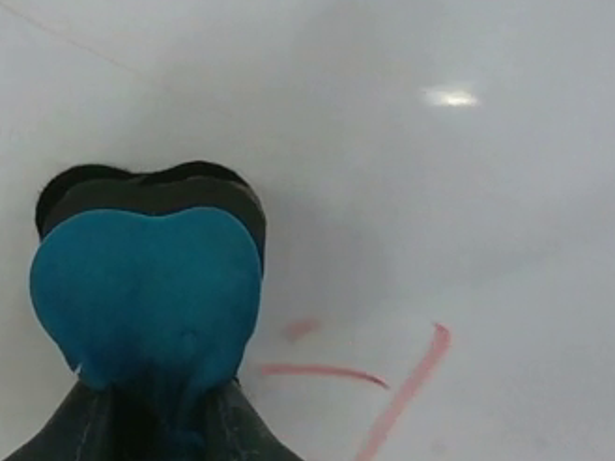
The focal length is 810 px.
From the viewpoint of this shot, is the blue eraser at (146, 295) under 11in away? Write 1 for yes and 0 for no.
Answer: 1
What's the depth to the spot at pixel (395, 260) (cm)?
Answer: 17.2
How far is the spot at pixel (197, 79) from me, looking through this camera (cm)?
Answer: 14.1
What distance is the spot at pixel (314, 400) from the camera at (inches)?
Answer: 7.6
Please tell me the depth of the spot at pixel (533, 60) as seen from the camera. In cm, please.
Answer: 15.0
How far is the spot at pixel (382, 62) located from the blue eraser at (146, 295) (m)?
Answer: 0.058
